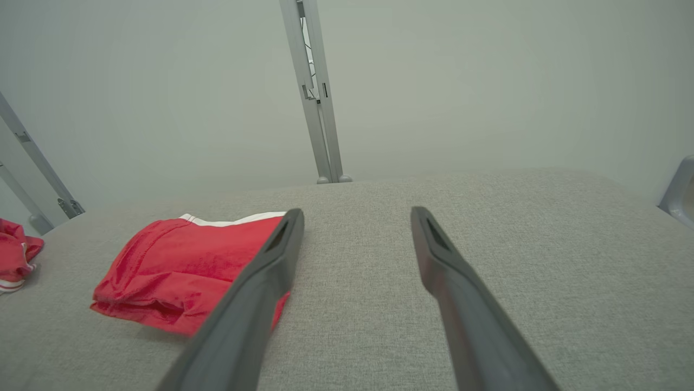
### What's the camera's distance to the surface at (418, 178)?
47 cm

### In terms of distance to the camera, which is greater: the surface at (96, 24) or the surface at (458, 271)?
the surface at (96, 24)

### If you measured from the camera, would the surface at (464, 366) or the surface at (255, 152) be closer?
the surface at (464, 366)

